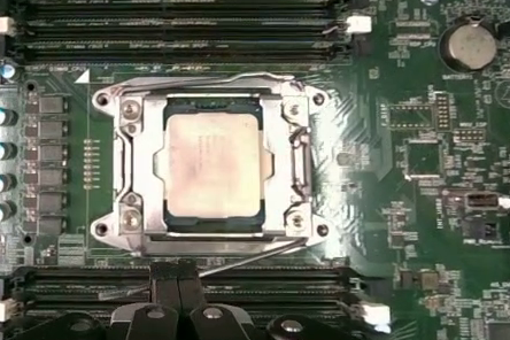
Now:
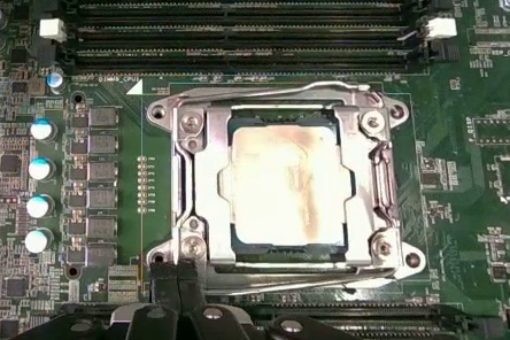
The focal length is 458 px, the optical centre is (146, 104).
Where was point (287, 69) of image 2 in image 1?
[221, 60]
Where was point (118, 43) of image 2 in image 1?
[67, 35]
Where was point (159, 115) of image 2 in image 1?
[103, 102]
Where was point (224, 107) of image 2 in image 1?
[160, 96]
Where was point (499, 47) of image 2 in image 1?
[417, 39]
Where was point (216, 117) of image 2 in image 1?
[153, 105]
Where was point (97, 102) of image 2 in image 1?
[47, 90]
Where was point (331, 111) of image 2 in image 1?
[257, 99]
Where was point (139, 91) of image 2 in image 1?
[86, 80]
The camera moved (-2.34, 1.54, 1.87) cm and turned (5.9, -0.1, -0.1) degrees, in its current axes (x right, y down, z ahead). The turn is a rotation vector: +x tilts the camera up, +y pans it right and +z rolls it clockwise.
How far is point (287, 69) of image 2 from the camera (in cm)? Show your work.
In image 1: (221, 60)
Lens distortion: small
Without the rotation = (221, 60) rotated by (-5.9, 0.1, 0.1) degrees = (222, 107)
Shift in x = 222 - 287 = -65 px
Pixels from centre = 222 - 146 = 76 px
Depth = (focal length * move right - pixels from centre * move ahead) / shift = (458 * (-2.34) - 76 * 1.87) / (-65) = (-1071.72 - 142.12) / (-65) = -1213.84 / (-65) = 18.7 cm
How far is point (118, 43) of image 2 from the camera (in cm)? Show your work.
In image 1: (67, 35)
Lens distortion: small
Without the rotation = (67, 35) rotated by (-5.9, 0.1, 0.1) degrees = (69, 83)
Shift in x = 69 - 118 = -49 px
Pixels from centre = 69 - 146 = -77 px
Depth = (focal length * move right - pixels from centre * move ahead) / shift = (458 * (-2.34) - (-77) * 1.87) / (-49) = (-1071.72 - (-143.99)) / (-49) = -927.73 / (-49) = 18.9 cm
